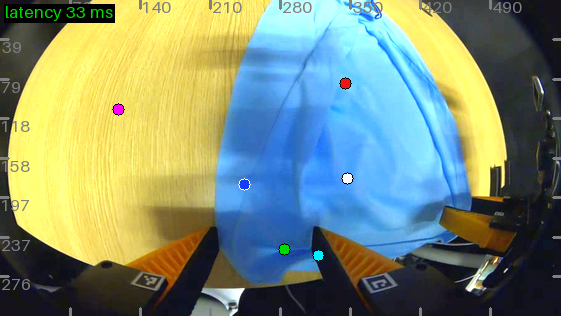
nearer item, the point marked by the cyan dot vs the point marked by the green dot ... The point marked by the cyan dot
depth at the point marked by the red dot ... 17 centimeters
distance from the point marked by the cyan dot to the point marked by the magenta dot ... 22 centimeters
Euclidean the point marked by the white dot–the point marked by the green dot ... 8 centimeters
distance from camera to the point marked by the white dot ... 16 centimeters
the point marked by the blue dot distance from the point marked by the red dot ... 14 centimeters
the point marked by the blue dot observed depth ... 15 centimeters
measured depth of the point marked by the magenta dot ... 14 centimeters
